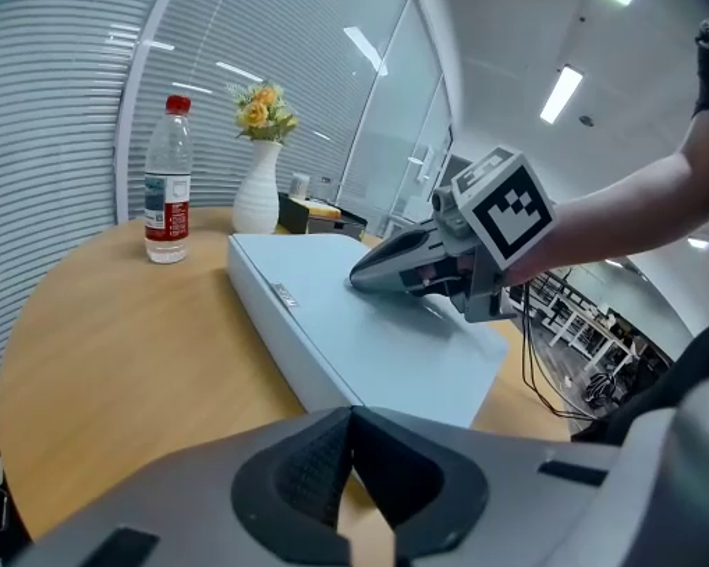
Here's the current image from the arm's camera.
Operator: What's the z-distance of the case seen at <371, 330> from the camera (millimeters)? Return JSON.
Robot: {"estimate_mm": 163}
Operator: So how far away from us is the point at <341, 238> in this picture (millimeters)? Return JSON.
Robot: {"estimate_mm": 379}
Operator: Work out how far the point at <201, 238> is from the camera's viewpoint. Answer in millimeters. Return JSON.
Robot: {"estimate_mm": 349}
